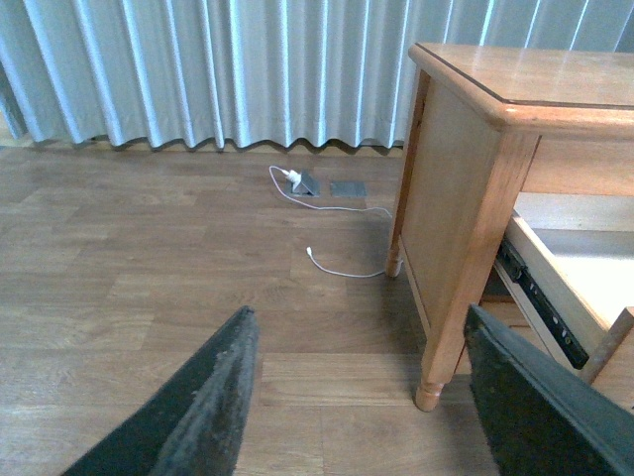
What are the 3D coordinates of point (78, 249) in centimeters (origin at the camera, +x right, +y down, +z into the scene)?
(-63.7, 1.4, 105.0)

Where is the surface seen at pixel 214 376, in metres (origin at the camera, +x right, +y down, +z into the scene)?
(-0.019, 0.025, 0.073)

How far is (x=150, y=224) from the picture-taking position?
1170mm

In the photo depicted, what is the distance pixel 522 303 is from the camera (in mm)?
424

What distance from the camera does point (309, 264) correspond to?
1.038 m

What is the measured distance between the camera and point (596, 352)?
0.303 metres

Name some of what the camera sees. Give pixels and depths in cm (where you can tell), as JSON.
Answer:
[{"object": "grey floor socket", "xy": [347, 187], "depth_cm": 144.2}, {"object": "white cable", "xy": [345, 275]}, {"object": "dresser", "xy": [466, 188], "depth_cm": 47.7}]

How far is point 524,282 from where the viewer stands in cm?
42.0

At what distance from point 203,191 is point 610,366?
4.142 feet

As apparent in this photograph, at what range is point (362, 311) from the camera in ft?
2.927

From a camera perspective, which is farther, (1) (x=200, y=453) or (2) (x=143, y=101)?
(2) (x=143, y=101)

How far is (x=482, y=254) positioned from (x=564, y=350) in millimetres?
146

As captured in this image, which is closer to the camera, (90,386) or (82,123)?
(90,386)

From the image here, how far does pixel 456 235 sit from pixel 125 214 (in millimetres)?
1045

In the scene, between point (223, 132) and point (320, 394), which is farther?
point (223, 132)

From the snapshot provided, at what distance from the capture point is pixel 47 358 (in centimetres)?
75.1

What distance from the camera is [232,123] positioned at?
164.2 centimetres

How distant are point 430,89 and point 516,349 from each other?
2.163 feet
